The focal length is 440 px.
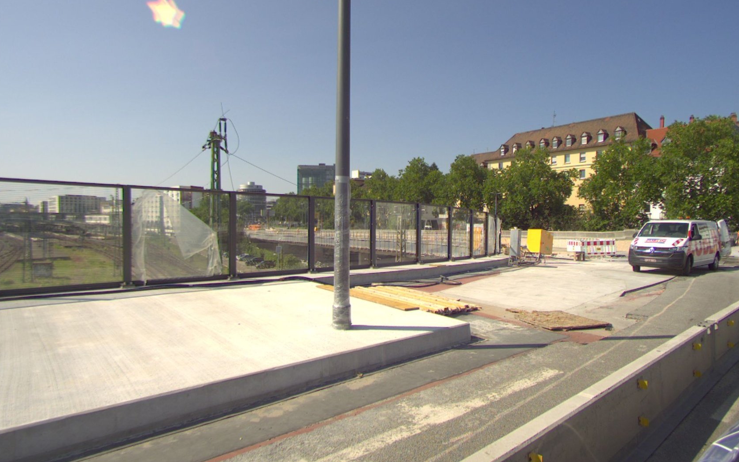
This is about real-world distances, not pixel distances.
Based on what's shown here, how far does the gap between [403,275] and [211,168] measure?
1267cm

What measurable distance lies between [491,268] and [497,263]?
1924 millimetres

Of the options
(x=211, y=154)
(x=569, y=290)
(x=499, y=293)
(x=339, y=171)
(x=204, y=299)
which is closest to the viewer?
(x=339, y=171)

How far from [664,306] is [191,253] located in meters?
9.17

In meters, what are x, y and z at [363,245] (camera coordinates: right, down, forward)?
(-0.74, 1.88, 57.55)

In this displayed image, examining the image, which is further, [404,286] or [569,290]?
[569,290]

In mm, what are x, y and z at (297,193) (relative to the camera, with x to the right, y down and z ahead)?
(-1696, -852, 10384)

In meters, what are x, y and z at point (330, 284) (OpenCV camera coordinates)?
(-0.77, 1.03, 8.74)

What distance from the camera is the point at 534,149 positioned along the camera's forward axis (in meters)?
78.9

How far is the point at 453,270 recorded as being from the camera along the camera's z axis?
1358 cm

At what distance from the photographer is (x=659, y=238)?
1567 cm

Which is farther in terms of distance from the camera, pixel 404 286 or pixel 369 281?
pixel 369 281

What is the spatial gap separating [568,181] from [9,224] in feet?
263

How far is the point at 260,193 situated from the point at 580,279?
964 centimetres

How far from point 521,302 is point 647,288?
5273 millimetres

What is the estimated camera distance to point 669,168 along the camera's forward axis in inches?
2178

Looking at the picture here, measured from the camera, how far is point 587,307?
8.69 metres

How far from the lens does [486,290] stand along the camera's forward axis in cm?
1039

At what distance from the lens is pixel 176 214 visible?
8684mm

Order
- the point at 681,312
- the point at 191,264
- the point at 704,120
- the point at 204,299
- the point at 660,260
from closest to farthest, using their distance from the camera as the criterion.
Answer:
the point at 204,299, the point at 681,312, the point at 191,264, the point at 660,260, the point at 704,120

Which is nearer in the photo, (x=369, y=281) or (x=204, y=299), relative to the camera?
(x=204, y=299)

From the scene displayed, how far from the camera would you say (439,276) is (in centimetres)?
1262

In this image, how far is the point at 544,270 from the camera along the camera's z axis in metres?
15.4
